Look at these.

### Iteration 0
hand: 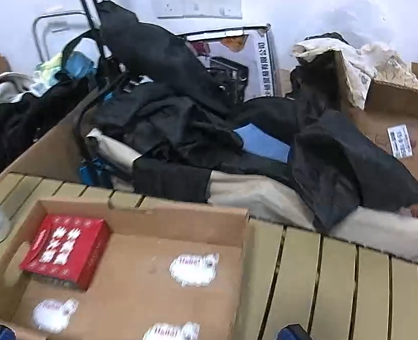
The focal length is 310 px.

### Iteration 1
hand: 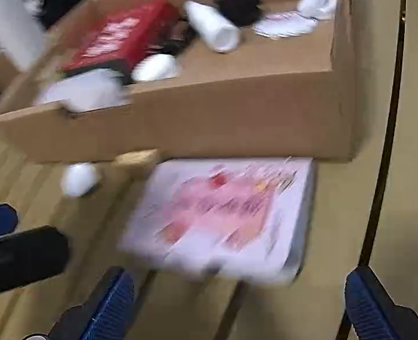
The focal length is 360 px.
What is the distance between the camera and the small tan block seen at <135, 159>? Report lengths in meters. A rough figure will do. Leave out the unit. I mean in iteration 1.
0.25

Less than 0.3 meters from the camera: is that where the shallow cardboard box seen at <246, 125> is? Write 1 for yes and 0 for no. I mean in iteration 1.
1

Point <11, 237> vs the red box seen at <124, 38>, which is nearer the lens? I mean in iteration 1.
point <11, 237>

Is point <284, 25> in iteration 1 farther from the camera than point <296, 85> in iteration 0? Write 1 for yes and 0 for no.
0

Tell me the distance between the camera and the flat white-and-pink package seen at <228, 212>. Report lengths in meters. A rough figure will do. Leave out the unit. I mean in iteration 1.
0.19

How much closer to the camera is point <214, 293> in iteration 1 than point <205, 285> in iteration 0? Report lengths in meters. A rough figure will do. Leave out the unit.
0.19

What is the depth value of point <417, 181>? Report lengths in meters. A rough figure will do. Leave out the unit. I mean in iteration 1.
0.18

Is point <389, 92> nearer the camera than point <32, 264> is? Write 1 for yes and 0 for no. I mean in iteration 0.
0

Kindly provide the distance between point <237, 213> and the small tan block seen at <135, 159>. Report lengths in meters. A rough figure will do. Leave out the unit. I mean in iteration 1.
0.09

